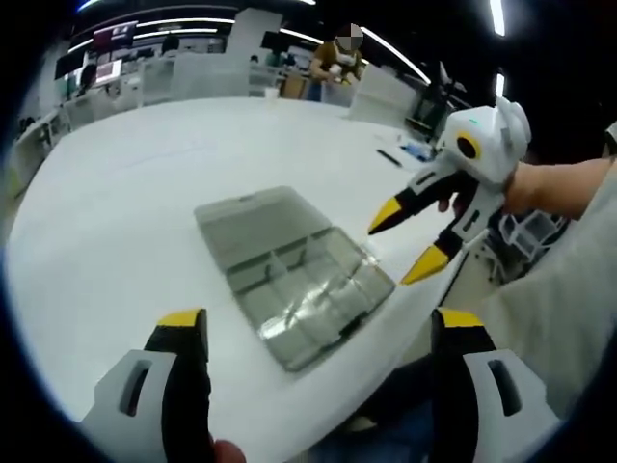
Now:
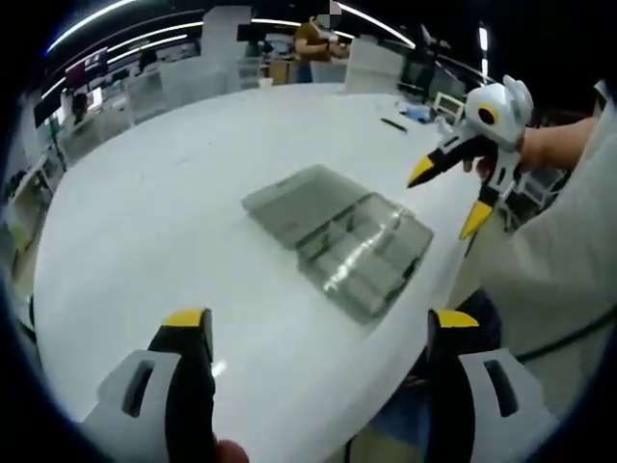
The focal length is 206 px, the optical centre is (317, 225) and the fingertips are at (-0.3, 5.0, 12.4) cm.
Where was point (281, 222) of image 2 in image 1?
[229, 241]
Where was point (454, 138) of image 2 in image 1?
[429, 174]
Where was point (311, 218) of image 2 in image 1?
[259, 243]
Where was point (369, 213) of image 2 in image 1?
[326, 249]
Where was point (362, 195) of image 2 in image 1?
[322, 228]
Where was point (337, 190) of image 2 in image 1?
[300, 217]
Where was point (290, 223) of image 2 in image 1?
[236, 244]
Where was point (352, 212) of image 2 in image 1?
[304, 245]
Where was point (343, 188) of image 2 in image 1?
[306, 216]
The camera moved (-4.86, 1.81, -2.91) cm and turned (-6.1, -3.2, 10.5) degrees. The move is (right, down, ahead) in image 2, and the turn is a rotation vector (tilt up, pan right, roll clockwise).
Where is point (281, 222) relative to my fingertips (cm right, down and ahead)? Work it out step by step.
Same point in image 1: (229, 241)
Lens distortion: too large to triangulate
Estimated depth ≈ 28.0 cm
Right of the camera = (x - centre x) * depth / focal length = (281 - 317) * 28.0 / 206 = -4.9 cm
Down from the camera = (y - centre y) * depth / focal length = (222 - 225) * 28.0 / 206 = -0.4 cm
From the fingertips = (right, down, depth) - fingertips = (-4.9, -0.4, 28.0) - (-0.3, 5.0, 12.4) = (-4.6, -5.4, 15.6) cm
Between the fingers? no
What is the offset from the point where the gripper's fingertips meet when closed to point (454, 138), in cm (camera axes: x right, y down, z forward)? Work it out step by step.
Same point in image 1: (429, 174)
Lens distortion: too large to triangulate
Estimated depth ≈ 20.7 cm
Right of the camera ≈ 17.9 cm
Down from the camera ≈ -11.4 cm
From the fingertips = (right, down, depth) - fingertips = (17.9, -11.4, 20.7) - (-0.3, 5.0, 12.4) = (18.2, -16.4, 8.3) cm
Between the fingers? no
